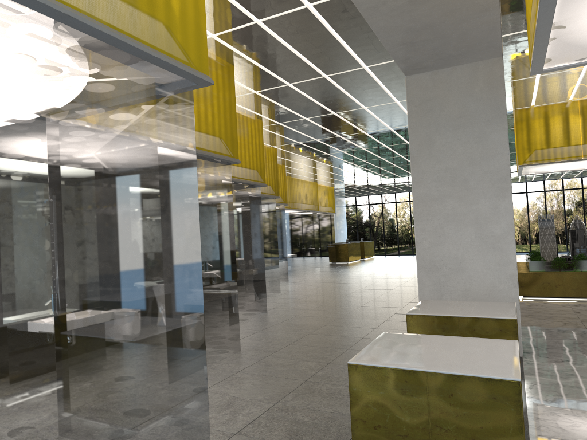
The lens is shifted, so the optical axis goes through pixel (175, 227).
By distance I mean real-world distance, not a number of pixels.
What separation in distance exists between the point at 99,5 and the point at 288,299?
15569mm

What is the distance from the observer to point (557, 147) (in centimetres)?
1456

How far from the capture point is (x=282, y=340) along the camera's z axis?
10827 millimetres

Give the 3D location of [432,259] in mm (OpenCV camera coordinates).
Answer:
(4966, 624, 9426)

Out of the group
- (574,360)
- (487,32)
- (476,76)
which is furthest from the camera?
(476,76)

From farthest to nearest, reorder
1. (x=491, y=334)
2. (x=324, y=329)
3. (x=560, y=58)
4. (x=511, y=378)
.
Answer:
(x=324, y=329) > (x=491, y=334) > (x=560, y=58) > (x=511, y=378)

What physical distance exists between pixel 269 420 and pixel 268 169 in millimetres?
14088

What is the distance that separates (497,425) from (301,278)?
22707 millimetres

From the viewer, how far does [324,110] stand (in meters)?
14.2

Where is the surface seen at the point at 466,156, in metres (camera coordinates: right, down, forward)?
(5.44, -1.33, 9.10)

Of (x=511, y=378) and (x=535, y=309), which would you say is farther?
(x=535, y=309)

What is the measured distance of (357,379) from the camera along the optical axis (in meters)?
4.37

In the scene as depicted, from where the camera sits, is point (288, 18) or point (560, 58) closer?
point (560, 58)

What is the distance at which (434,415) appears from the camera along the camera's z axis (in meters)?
4.03

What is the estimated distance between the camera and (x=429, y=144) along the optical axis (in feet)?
31.0

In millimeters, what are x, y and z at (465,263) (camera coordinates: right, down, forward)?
(5421, 678, 9113)

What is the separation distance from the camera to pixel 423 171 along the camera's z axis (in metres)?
9.51

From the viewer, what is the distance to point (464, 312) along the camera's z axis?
672 centimetres

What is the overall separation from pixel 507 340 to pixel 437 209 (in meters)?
4.94

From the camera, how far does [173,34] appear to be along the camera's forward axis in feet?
14.4

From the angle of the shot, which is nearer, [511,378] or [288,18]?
[511,378]

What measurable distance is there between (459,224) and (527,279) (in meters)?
8.48

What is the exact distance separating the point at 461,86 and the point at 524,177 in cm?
3488
